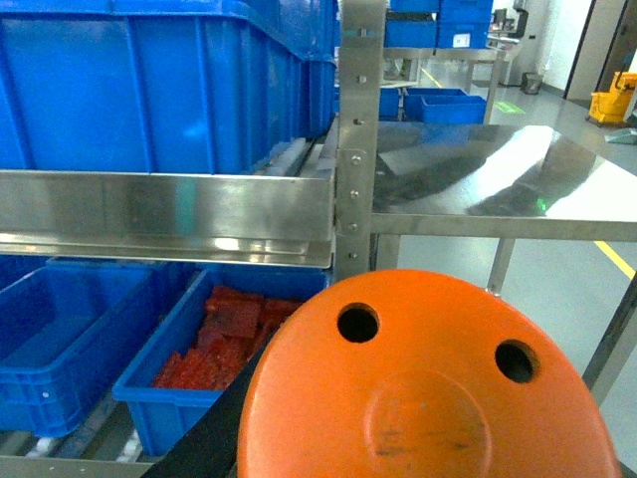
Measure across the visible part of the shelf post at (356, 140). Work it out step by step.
Actual size ≈ 4.9 cm
Edge pixels: (337, 139), (376, 141)
Apparent size = √((376 - 337)² + (141 - 139)²) = 39 px
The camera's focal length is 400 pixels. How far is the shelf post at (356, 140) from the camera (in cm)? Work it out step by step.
Depth = focal length × actual size / apparent size = 400 × 4.9 / 39 = 50.3 cm
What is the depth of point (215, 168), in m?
0.41
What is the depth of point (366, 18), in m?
0.44
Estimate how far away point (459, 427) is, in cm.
7.1
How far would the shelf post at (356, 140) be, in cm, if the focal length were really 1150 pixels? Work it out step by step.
Depth = focal length × actual size / apparent size = 1150 × 4.9 / 39 = 144.5 cm
